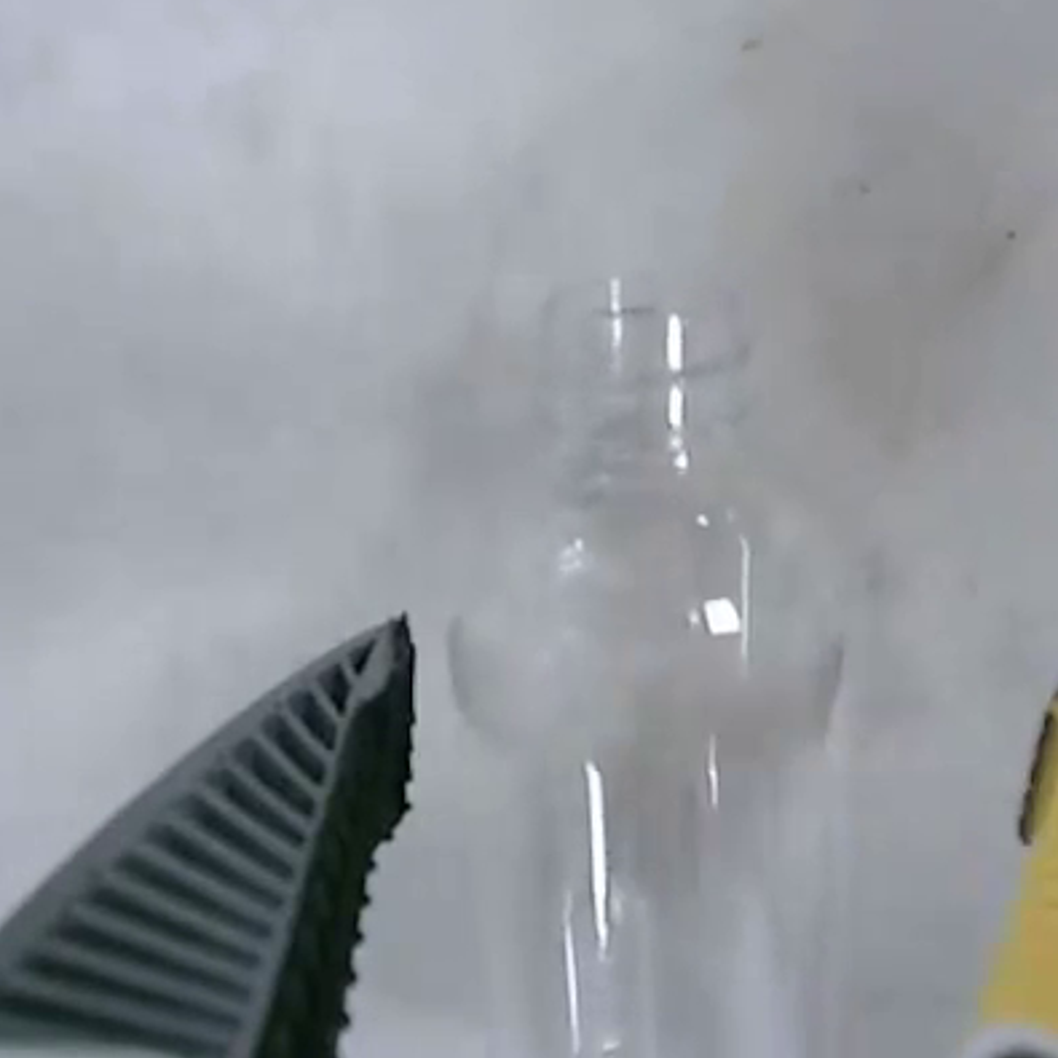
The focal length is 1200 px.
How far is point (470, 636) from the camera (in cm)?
14.5
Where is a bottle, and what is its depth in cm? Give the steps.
Location: (646, 657)
Edge pixels: (459, 696), (834, 696)
Size in pixels = 834 - 459 = 375 px
True size ≈ 4.6 cm
Depth = focal length × true size / size in pixels = 1200 × 4.6 / 375 = 14.7 cm
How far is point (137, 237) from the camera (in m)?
0.13
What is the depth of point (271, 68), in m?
0.13
